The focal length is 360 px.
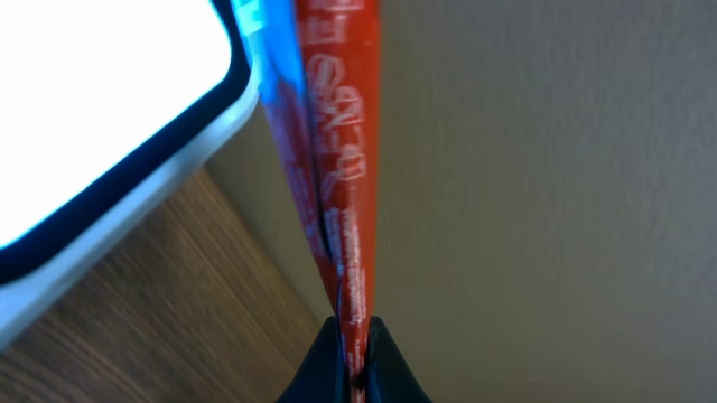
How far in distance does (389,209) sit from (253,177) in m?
0.080

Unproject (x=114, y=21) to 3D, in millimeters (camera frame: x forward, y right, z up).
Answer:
(77, -51, 38)

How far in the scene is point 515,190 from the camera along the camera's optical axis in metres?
0.179

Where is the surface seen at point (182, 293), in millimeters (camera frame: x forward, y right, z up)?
(180, -86, -47)

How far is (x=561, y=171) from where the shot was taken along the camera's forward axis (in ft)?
0.550

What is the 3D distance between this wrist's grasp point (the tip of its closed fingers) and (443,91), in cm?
10.8

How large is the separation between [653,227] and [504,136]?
0.091 meters

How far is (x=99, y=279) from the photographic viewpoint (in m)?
0.144

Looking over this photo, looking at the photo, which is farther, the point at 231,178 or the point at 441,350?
the point at 441,350

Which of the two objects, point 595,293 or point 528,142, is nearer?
point 528,142

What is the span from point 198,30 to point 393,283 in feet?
0.636

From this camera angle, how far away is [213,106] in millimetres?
98

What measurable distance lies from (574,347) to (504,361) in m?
0.051

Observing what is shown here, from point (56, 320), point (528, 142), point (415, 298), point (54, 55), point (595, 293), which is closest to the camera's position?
point (54, 55)

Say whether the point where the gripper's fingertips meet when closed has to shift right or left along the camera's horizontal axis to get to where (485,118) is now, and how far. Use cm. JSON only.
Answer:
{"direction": "right", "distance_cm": 5.7}

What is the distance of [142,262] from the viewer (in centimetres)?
16.3

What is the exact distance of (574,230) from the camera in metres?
0.187

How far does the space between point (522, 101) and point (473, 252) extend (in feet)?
0.310

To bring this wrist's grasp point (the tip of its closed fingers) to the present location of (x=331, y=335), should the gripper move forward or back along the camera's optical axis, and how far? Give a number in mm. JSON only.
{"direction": "back", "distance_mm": 17}

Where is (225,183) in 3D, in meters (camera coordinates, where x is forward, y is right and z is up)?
(0.218, -0.078, 0.010)

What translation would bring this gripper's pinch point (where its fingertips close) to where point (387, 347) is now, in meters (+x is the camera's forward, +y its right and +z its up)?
(-0.021, 0.007, 0.005)

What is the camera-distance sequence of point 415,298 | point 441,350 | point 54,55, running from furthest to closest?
point 441,350, point 415,298, point 54,55

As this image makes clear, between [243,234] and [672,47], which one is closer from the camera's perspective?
[672,47]

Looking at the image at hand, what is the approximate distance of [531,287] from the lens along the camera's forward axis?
221mm

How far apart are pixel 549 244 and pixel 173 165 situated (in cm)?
18.8

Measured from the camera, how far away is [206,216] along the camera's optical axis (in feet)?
0.668

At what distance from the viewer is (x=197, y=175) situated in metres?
0.202
